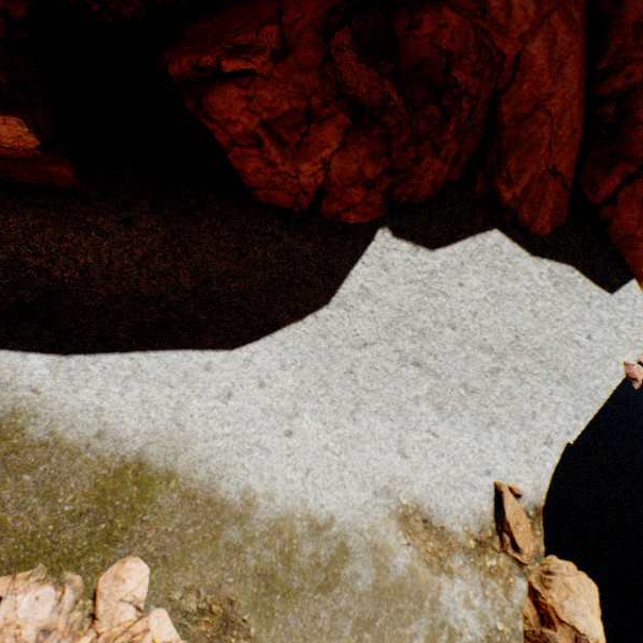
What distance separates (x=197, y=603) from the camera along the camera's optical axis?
5619 millimetres

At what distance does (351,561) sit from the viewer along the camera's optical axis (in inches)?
251

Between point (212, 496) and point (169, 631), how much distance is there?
1.99m

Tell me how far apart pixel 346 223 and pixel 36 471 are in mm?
8389

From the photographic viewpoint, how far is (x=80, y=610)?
5.28 m

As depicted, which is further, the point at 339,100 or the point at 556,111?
the point at 556,111

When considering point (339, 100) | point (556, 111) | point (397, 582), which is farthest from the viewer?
point (556, 111)

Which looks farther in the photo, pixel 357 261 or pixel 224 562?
pixel 357 261

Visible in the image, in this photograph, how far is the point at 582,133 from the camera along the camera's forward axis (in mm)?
11827

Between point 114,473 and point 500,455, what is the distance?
8.60 meters

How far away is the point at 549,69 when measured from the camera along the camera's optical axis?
9.45m

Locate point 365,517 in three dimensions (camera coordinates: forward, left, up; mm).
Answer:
(6778, -882, -3950)

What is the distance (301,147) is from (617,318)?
11.6m

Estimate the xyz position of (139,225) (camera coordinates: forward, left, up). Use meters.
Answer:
(7.97, 4.25, 2.25)

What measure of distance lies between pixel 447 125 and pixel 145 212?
768cm

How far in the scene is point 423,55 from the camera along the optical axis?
27.9 feet

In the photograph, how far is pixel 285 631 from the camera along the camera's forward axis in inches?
225

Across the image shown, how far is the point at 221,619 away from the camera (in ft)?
18.4

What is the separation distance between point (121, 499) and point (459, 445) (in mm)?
7195

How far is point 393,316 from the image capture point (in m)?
8.66

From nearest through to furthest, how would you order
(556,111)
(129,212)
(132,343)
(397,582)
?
(397,582)
(132,343)
(129,212)
(556,111)

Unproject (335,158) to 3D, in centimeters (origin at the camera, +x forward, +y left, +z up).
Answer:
(832, -34, 394)
